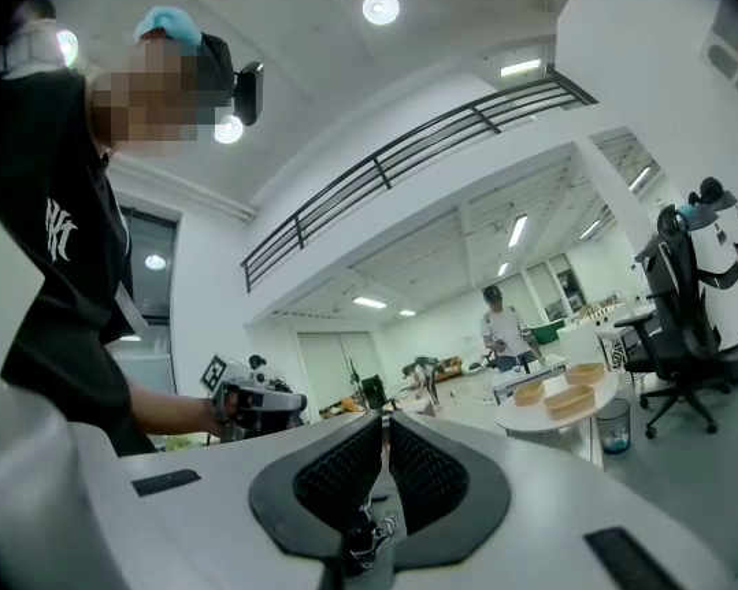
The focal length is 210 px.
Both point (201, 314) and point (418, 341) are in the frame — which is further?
point (418, 341)

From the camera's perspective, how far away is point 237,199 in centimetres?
375.7

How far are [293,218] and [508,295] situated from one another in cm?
620.5

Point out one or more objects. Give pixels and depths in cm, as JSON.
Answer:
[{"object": "round table", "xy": [548, 423], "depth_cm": 40.2}]

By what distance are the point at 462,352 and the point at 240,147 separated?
724.3cm

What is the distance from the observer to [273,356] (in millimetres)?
3520

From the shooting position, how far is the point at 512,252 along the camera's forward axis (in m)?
4.63

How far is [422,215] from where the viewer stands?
2106 mm

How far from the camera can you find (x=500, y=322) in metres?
1.98

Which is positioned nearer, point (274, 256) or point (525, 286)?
point (274, 256)

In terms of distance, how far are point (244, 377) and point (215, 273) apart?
12.587ft

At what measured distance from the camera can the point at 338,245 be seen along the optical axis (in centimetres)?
245.8

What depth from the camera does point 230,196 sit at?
363.5 cm

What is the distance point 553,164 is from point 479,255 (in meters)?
2.45

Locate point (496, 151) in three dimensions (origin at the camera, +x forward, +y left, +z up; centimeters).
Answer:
(170.9, -127.1, 152.0)

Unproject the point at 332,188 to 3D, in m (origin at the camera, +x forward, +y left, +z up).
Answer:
(2.886, 0.551, 1.560)

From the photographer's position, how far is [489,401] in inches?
117.10
